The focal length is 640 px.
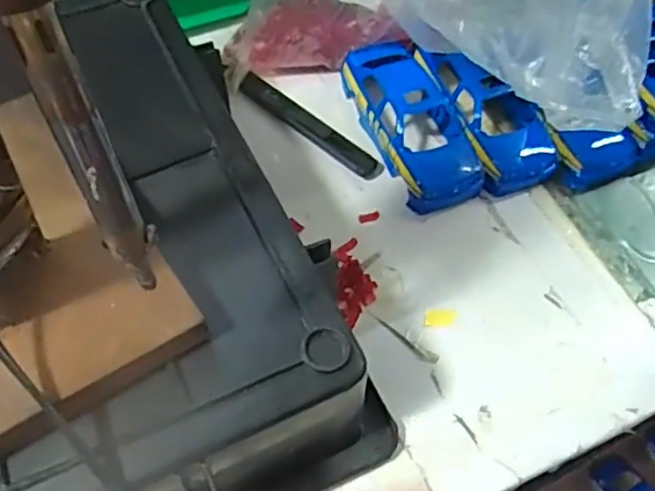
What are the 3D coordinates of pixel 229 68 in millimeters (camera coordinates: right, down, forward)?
(-69, -125, 457)

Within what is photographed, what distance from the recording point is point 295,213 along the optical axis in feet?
1.334

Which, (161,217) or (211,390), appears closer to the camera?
(211,390)

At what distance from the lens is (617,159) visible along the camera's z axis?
1.398ft

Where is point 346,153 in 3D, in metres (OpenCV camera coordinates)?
(0.013, -0.062, 0.432)

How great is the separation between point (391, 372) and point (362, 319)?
0.036 meters

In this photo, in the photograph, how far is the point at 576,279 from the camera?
0.396 metres

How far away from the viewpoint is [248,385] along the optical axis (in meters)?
0.257

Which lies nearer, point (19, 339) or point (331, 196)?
point (19, 339)

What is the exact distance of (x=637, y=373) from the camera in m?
0.366

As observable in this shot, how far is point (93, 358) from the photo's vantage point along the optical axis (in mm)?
241

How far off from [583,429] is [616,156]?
0.616ft

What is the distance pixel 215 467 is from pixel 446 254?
0.209 m

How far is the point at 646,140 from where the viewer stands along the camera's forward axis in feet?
1.414

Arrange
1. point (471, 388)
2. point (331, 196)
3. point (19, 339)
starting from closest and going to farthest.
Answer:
point (19, 339)
point (471, 388)
point (331, 196)

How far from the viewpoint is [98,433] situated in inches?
9.51

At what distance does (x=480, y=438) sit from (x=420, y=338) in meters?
0.063

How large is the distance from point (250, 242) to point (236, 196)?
27mm

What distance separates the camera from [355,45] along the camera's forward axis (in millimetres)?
456

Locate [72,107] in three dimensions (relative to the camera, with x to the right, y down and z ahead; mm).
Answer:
(-61, -33, 153)

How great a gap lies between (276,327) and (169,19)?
0.204 metres

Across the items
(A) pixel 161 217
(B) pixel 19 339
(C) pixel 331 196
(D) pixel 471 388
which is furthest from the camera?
(C) pixel 331 196

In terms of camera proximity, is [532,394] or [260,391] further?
[532,394]
